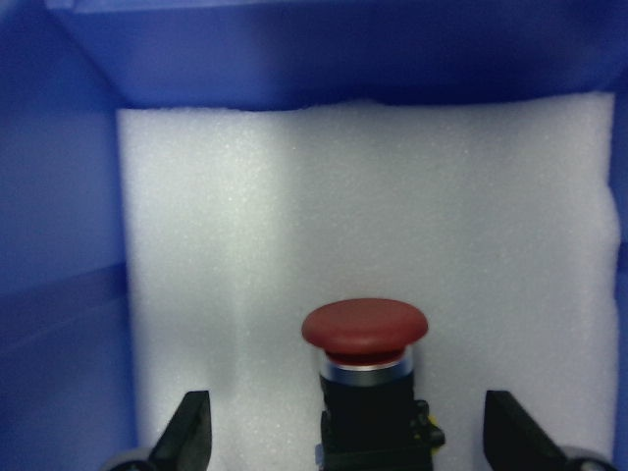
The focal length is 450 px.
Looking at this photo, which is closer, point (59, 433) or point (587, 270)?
point (59, 433)

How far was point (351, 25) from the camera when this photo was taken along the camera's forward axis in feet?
0.424

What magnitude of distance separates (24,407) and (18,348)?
1.5cm

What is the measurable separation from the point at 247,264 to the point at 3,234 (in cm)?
7.4

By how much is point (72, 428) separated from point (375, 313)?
9.2 centimetres

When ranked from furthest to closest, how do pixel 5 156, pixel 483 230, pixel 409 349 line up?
pixel 483 230 → pixel 409 349 → pixel 5 156

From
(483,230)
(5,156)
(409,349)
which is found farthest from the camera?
(483,230)

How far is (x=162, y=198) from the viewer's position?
157mm

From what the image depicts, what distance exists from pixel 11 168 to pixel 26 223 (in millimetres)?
14

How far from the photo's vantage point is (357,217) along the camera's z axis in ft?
0.520

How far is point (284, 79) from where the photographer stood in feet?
0.488

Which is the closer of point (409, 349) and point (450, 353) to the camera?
point (409, 349)

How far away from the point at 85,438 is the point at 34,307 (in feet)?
0.148

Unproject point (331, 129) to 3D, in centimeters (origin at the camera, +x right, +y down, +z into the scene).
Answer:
(0.5, -3.7, 15.7)

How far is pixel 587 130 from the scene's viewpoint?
156 millimetres

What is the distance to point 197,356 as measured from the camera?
0.529ft

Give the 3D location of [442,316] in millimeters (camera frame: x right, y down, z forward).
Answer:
(44, 28, 161)

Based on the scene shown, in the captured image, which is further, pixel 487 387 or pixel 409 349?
pixel 487 387

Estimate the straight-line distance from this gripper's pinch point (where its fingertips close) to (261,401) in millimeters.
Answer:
32

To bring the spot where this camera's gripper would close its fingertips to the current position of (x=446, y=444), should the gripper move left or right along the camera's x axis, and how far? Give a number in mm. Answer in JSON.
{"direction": "right", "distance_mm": 35}

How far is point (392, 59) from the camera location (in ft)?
0.465

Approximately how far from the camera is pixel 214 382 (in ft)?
0.532

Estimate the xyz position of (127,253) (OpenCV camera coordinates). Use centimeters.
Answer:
(-6.6, 0.6, 15.8)

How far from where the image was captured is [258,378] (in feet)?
0.532

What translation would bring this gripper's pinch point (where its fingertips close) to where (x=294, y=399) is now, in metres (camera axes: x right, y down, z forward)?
(-0.020, 0.001, 0.003)

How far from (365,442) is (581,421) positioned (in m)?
0.086
